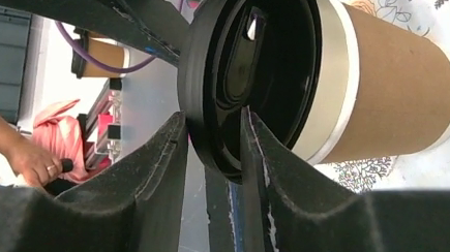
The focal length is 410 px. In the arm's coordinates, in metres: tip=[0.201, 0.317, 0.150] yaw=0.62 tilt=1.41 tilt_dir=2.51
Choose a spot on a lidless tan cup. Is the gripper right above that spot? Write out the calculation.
Lidless tan cup: pixel (390, 98)
Where the gripper would land: (286, 128)
Error right in the picture ≈ 0.023 m
Error up in the picture ≈ 0.012 m
Picture right, in the arm's axes = (cos(yaw), sin(yaw)) = (cos(0.62), sin(0.62)) = (0.814, 0.581)
Picture up, in the arm's axes = (-sin(yaw), cos(yaw)) = (-0.581, 0.814)
Move = error right · picture right + error up · picture up = 0.023 · (0.814, 0.581) + 0.012 · (-0.581, 0.814) = (0.012, 0.023) m
Goal = tip + move = (0.201, 0.317) + (0.012, 0.023) = (0.213, 0.340) m
Length of the move = √(0.012² + 0.023²) = 0.026 m
Lined up (within 0.02 m)? 0.026 ≥ 0.02, so no
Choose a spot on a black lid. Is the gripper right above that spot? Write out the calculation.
Black lid: pixel (250, 53)
Where the gripper would land: (286, 128)
Error right in the picture ≈ 0.004 m
Error up in the picture ≈ 0.028 m
Picture right, in the arm's axes = (cos(yaw), sin(yaw)) = (cos(0.62), sin(0.62)) = (0.814, 0.581)
Picture up, in the arm's axes = (-sin(yaw), cos(yaw)) = (-0.581, 0.814)
Move = error right · picture right + error up · picture up = 0.004 · (0.814, 0.581) + 0.028 · (-0.581, 0.814) = (-0.013, 0.025) m
Goal = tip + move = (0.201, 0.317) + (-0.013, 0.025) = (0.188, 0.342) m
Length of the move = √((-0.013)² + 0.025²) = 0.028 m
Lined up (within 0.02 m)? 0.028 ≥ 0.02, so no
